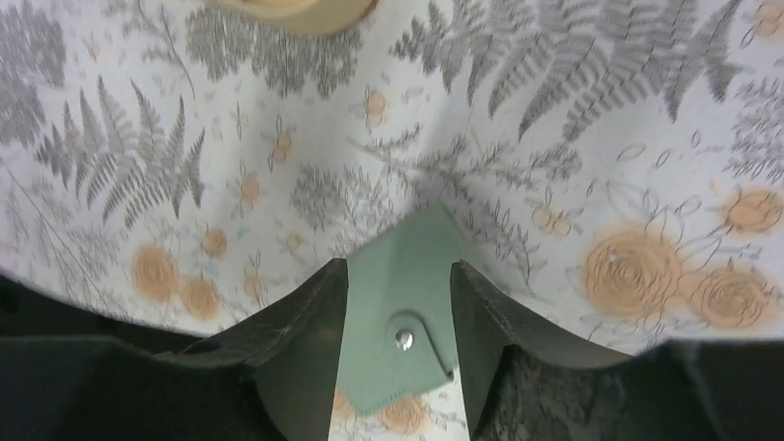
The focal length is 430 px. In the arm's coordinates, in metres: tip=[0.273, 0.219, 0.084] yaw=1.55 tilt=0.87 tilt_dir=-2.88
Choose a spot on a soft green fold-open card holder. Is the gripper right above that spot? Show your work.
Soft green fold-open card holder: pixel (400, 265)
Going straight down, the gripper lands at: (443, 246)
Gap right in the picture ≈ -0.022 m
Gap up in the picture ≈ -0.010 m
Picture right, in the arm's axes = (cos(yaw), sin(yaw)) = (cos(1.55), sin(1.55)) = (0.021, 1.000)
Picture up, in the arm's axes = (-sin(yaw), cos(yaw)) = (-1.000, 0.021)
Move = gap right × picture right + gap up × picture up = -0.022 × (0.021, 1.000) + (-0.010) × (-1.000, 0.021) = (0.010, -0.022) m
Target = tip + move = (0.273, 0.219) + (0.010, -0.022) = (0.283, 0.197) m
Length of the move = √(0.010² + (-0.022)²) = 0.024 m
Lined up (within 0.02 m)? 0.024 ≥ 0.02, so no
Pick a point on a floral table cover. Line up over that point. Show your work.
Floral table cover: pixel (209, 147)
Going straight down, the gripper lands at: (443, 246)
Gap right in the picture ≈ -0.151 m
Gap up in the picture ≈ 0.056 m
Picture right, in the arm's axes = (cos(yaw), sin(yaw)) = (cos(1.55), sin(1.55)) = (0.021, 1.000)
Picture up, in the arm's axes = (-sin(yaw), cos(yaw)) = (-1.000, 0.021)
Move = gap right × picture right + gap up × picture up = -0.151 × (0.021, 1.000) + 0.056 × (-1.000, 0.021) = (-0.059, -0.150) m
Target = tip + move = (0.273, 0.219) + (-0.059, -0.150) = (0.214, 0.069) m
Length of the move = √((-0.059)² + (-0.150)²) = 0.161 m
Lined up before moving (within 0.02 m)? 0.161 ≥ 0.02, so no
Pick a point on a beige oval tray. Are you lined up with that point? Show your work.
Beige oval tray: pixel (324, 10)
Going straight down, the gripper lands at: (443, 246)
Gap right in the picture ≈ -0.051 m
Gap up in the picture ≈ 0.113 m
Picture right, in the arm's axes = (cos(yaw), sin(yaw)) = (cos(1.55), sin(1.55)) = (0.021, 1.000)
Picture up, in the arm's axes = (-sin(yaw), cos(yaw)) = (-1.000, 0.021)
Move = gap right × picture right + gap up × picture up = -0.051 × (0.021, 1.000) + 0.113 × (-1.000, 0.021) = (-0.114, -0.049) m
Target = tip + move = (0.273, 0.219) + (-0.114, -0.049) = (0.159, 0.170) m
Length of the move = √((-0.114)² + (-0.049)²) = 0.124 m
Lined up (within 0.02 m)? 0.124 ≥ 0.02, so no
